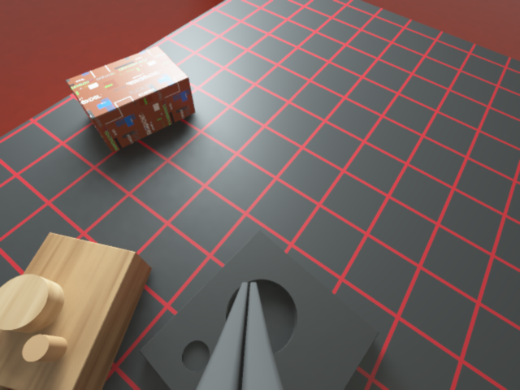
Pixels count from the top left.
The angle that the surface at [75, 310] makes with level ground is 0 deg.
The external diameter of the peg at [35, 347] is 1.3 cm.
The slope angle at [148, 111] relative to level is 90 deg.
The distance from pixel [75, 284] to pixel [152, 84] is 19.2 cm.
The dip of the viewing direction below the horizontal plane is 59 deg.
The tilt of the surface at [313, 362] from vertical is 90 deg.
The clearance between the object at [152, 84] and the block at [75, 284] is 10.6 cm.
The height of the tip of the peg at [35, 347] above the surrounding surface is 1.9 cm.
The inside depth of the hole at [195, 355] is 0.3 cm.
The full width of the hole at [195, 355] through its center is 1.9 cm.
